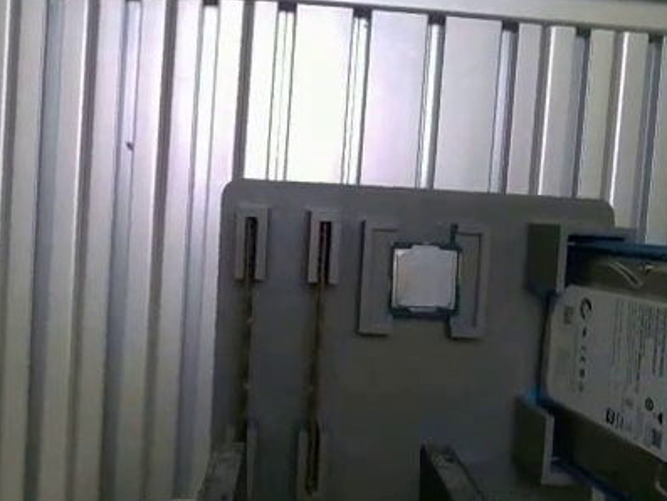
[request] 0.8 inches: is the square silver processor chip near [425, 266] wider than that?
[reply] yes
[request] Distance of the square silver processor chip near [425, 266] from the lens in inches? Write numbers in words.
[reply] thirteen inches
